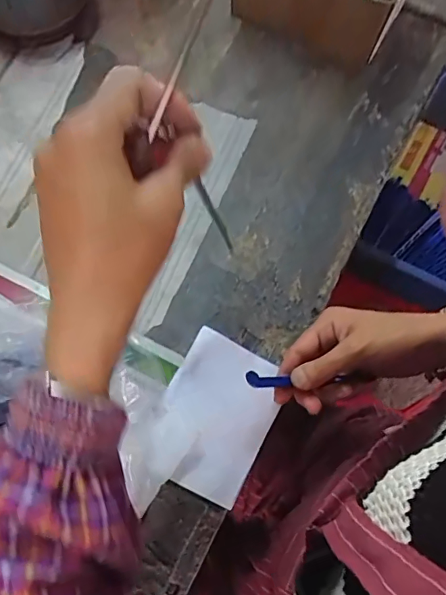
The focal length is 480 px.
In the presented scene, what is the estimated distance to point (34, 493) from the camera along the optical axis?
0.170 m

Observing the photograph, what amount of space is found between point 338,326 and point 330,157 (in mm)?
203

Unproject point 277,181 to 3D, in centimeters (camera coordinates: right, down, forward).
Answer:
(4.9, -10.2, 51.0)

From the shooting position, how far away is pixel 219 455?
38.5 cm

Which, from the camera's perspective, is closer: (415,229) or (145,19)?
(145,19)

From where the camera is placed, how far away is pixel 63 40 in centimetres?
53.1

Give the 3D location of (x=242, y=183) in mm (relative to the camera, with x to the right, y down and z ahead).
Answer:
(16, -100, 505)

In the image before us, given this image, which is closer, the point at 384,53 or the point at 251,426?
the point at 251,426

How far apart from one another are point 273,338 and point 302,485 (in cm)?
14.1

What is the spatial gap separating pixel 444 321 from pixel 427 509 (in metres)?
0.215

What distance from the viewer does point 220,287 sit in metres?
0.454

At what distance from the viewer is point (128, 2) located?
0.577 metres

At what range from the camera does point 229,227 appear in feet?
1.576

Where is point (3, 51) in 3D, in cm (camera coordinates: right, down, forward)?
(-22.1, -23.2, 52.3)

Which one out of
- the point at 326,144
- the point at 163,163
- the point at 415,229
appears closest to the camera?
the point at 163,163

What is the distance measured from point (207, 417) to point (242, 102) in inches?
12.65

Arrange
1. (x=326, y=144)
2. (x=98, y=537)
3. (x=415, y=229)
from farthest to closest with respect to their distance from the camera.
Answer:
(x=415, y=229)
(x=326, y=144)
(x=98, y=537)

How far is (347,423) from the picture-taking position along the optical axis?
19.09 inches

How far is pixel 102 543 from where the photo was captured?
0.181m

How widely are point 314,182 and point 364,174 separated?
49 millimetres

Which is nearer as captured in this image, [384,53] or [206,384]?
[206,384]

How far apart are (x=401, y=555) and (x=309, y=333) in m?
0.237

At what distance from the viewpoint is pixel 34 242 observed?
445 mm
